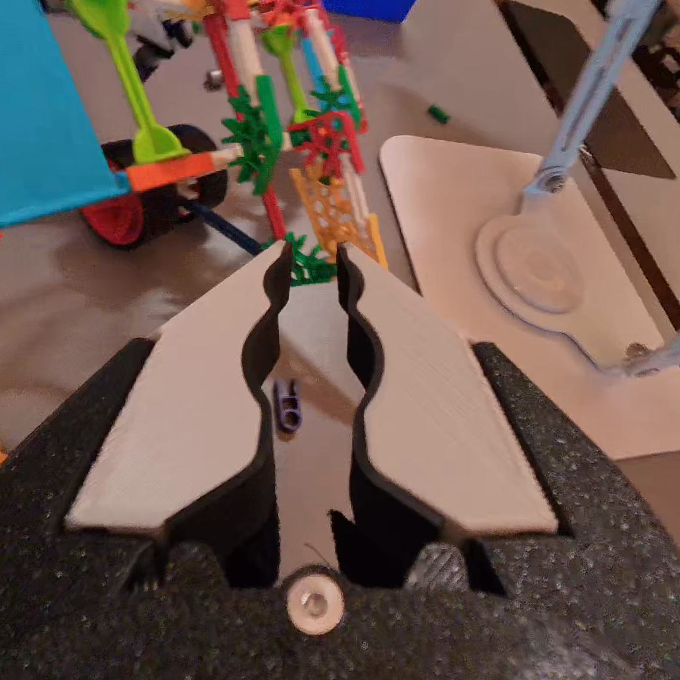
Can you tell if the spot at pixel (652, 37) is more than 300 cm away from the camera? Yes or no?
No.

Can you tell if the spot at pixel (585, 104) is more than 22 cm away from the camera? Yes or no?
Yes.

Can you tell if the spot at pixel (73, 71) is more than 17 cm away from the camera? Yes or no?
Yes.

Can you tell if the spot at pixel (461, 299) is more than 70 cm away from the camera? Yes or no?
No.

Can you tell if the spot at pixel (579, 437) is more than 4 cm away from the camera? Yes or no?
Yes.

Can you tell if the spot at pixel (443, 350) is more than 4 cm away from the camera? Yes or no?
Yes.

how about the spot at pixel (366, 380), is it farther than 17 cm from the camera
Yes or no?
No.

Find the real distance, not the image one, between the spot at pixel (579, 437) and the spot at pixel (461, 299).
Approximately 20.0 cm.

